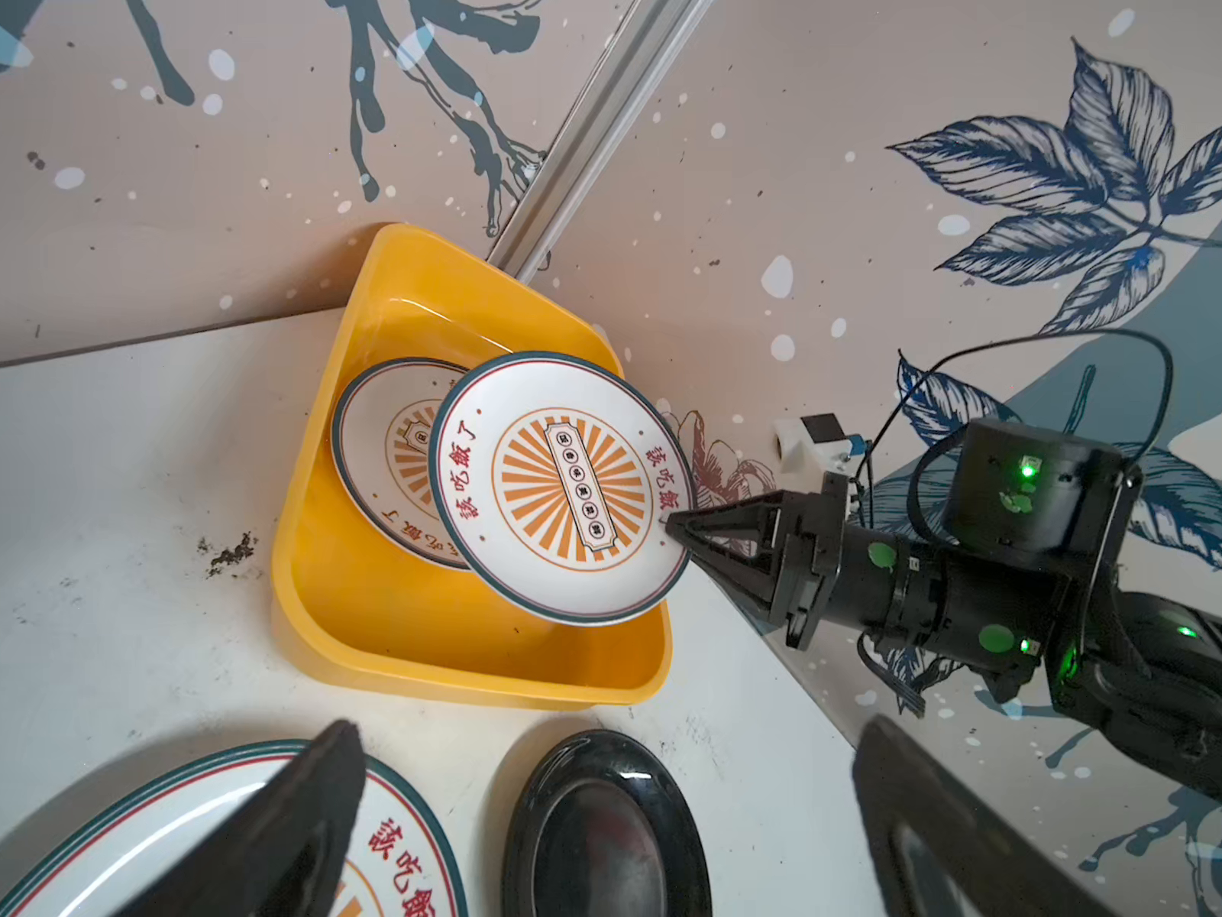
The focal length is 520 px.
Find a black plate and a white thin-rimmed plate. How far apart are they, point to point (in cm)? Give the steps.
Black plate: at (602, 854), depth ≈ 31.2 cm
White thin-rimmed plate: at (561, 479), depth ≈ 33.3 cm
Gap across the image ≈ 21.3 cm
Depth gap = 33.3 - 31.2 = 2.1 cm
Distance = √(gap across the image² + depth gap²) = √(21.3² + 2.1²) = 21.4 cm
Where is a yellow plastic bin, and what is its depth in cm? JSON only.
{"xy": [383, 622], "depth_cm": 31.0}
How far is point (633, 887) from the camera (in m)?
0.313
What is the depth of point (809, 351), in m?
0.485
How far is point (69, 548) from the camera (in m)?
0.243
